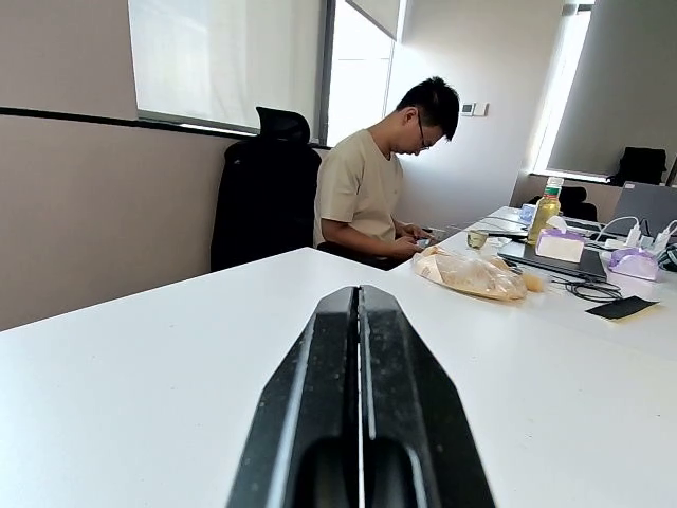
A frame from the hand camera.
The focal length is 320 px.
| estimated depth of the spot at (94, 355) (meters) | 0.31 |
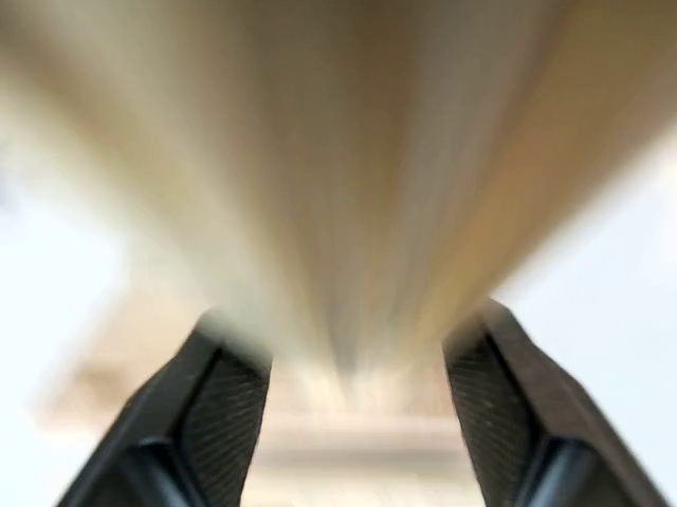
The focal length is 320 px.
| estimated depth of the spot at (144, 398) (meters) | 0.06 |
